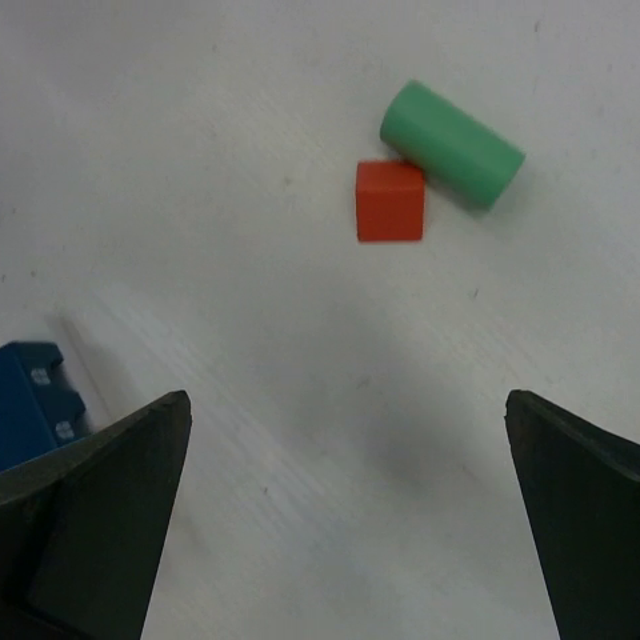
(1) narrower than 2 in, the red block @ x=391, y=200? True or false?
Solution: True
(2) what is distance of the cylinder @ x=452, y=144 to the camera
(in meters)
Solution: 0.215 m
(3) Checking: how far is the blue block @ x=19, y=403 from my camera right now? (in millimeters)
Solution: 204 mm
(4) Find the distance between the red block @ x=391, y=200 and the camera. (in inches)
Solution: 8.8 in
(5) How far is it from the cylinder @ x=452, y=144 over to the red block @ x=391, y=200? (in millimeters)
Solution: 34 mm
